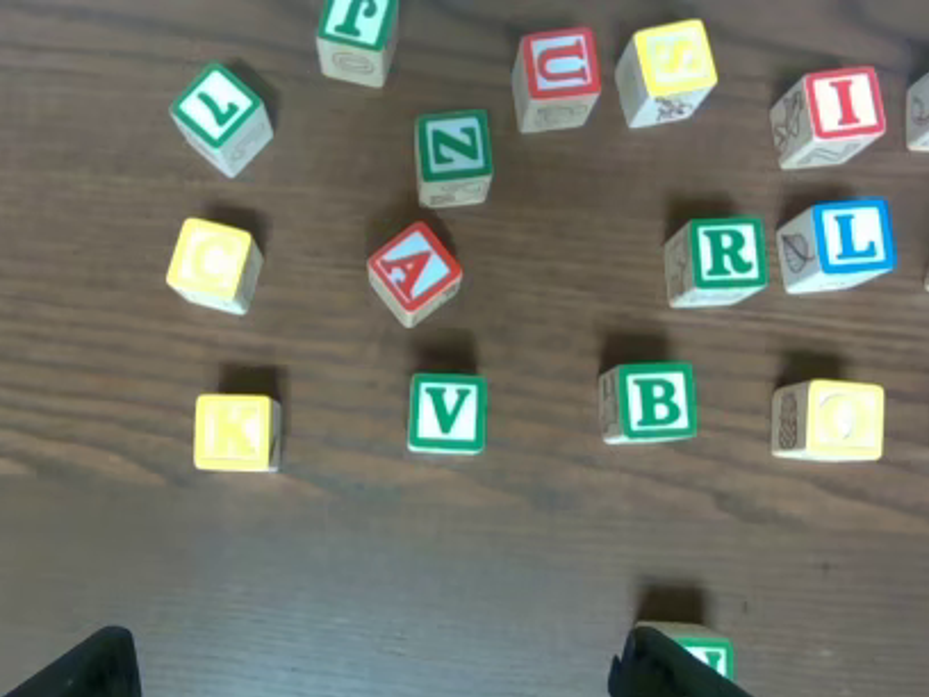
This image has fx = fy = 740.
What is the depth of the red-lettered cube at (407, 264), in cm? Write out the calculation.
True span ~ 3.4 cm
Edges: (390, 241), (439, 307)
Span in the image = sqrt((439 - 390)**2 + (307 - 241)**2) = 82 px
Depth = focal length * true span / span in the image = 740 * 3.4 / 82 = 30.7 cm
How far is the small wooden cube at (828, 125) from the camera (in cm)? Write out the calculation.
True span ~ 3.9 cm
Edges: (821, 74), (834, 164)
Span in the image = sqrt((834 - 821)**2 + (164 - 74)**2) = 91 px
Depth = focal length * true span / span in the image = 740 * 3.9 / 91 = 31.7 cm
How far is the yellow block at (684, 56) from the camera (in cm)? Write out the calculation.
True span ~ 2.8 cm
Edges: (642, 67), (709, 51)
Span in the image = sqrt((709 - 642)**2 + (67 - 51)**2) = 69 px
Depth = focal length * true span / span in the image = 740 * 2.8 / 69 = 30.0 cm
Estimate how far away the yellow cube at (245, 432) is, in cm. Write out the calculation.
True span ~ 3.4 cm
Edges: (194, 432), (278, 432)
Span in the image = 278 - 194 = 84 px
Depth = focal length * true span / span in the image = 740 * 3.4 / 84 = 30.0 cm
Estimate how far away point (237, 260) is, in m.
0.307
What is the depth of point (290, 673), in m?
0.319
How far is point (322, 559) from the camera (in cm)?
32.3
